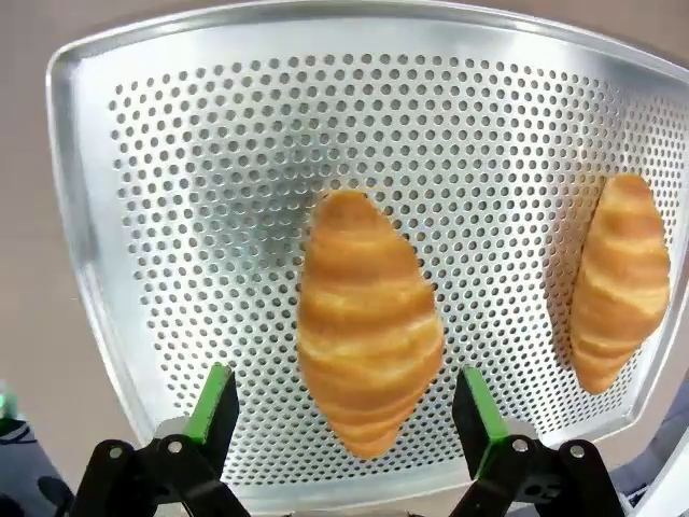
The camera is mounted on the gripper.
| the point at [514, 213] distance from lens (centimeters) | 19.2 |
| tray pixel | [163, 151] |
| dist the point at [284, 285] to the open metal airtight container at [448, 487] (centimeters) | open metal airtight container not found |
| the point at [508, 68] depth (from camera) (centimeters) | 16.0 |
